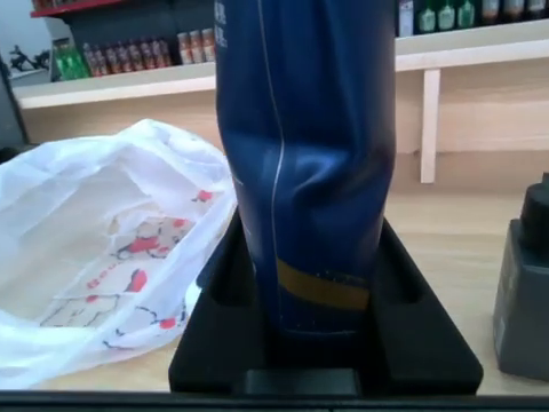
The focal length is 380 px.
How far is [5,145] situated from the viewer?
0.677 m

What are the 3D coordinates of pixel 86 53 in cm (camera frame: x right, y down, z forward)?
(-104.5, -84.8, 208.0)

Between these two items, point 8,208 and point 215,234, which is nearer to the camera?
point 215,234

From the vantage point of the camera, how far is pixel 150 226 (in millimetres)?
540

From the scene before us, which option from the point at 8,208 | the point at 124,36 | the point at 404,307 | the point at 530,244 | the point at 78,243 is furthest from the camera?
the point at 124,36

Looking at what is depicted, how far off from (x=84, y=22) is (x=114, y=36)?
19.1cm

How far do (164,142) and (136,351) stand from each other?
24.2 cm

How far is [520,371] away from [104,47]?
227.0 centimetres

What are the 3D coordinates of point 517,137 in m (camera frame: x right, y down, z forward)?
(0.355, -0.099, 0.544)

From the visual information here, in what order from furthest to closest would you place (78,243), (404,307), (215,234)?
1. (78,243)
2. (215,234)
3. (404,307)

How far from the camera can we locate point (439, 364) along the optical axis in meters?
0.065

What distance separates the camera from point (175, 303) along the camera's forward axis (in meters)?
0.332

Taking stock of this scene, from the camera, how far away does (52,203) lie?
48.7 cm

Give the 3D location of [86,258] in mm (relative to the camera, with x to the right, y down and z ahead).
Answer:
(-251, 70, 499)

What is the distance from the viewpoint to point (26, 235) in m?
0.483

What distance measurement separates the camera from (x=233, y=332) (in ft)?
0.241

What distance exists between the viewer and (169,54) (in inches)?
82.79

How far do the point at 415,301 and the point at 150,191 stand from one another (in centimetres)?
49.9

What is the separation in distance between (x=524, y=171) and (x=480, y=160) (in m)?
0.059

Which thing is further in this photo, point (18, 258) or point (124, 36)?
point (124, 36)

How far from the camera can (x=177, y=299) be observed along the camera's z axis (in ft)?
1.092

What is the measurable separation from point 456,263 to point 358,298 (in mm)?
355

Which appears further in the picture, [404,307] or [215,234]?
[215,234]
